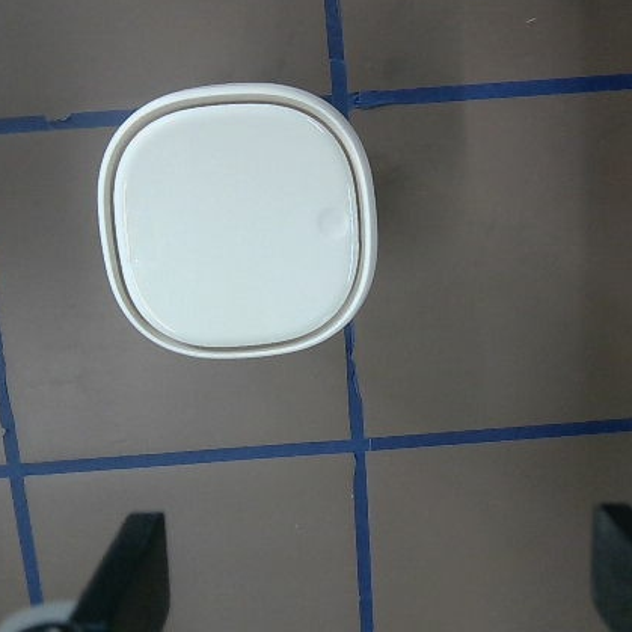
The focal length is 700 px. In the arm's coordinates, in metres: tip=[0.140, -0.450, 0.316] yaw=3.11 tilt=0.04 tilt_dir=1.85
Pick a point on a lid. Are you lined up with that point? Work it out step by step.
Lid: at (237, 220)
Where the gripper would land: (335, 291)
Offset right in the picture ≈ -0.050 m
Offset up in the picture ≈ 0.058 m
Picture right, in the arm's axes = (cos(yaw), sin(yaw)) = (cos(3.11), sin(3.11)) = (-1.000, 0.032)
Picture up, in the arm's axes = (-sin(yaw), cos(yaw)) = (-0.032, -1.000)
Move = offset right × picture right + offset up × picture up = -0.050 × (-1.000, 0.032) + 0.058 × (-0.032, -1.000) = (0.048, -0.060) m
New position = tip + move = (0.140, -0.450) + (0.048, -0.060) = (0.188, -0.510) m
Distance to move = √(0.048² + (-0.060)²) = 0.077 m
Lined up (within 0.02 m)? 0.077 ≥ 0.02, so no
